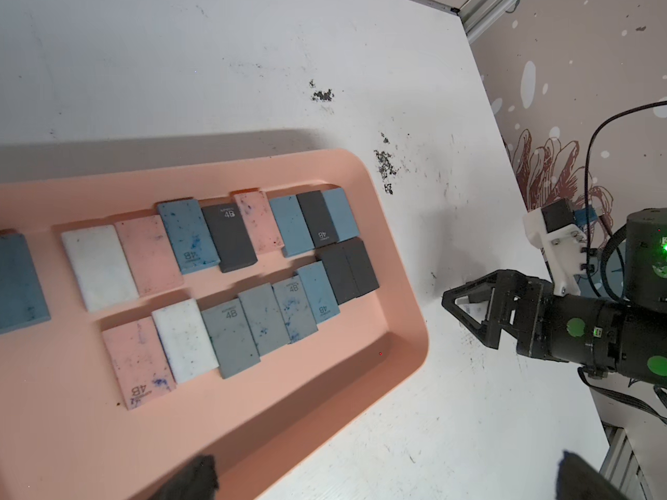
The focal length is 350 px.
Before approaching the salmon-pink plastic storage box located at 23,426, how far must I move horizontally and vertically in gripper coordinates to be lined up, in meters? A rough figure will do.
0.18 m left and 0.05 m down
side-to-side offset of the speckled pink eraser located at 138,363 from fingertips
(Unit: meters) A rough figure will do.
0.14 m left
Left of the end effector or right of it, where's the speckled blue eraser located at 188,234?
left
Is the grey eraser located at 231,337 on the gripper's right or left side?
left
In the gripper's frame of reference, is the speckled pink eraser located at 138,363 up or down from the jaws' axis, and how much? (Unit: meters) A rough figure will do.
0.05 m down
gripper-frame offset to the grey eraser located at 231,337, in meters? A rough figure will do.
0.10 m left, 0.05 m down and 0.13 m forward
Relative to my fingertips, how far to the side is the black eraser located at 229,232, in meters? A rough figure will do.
0.11 m left
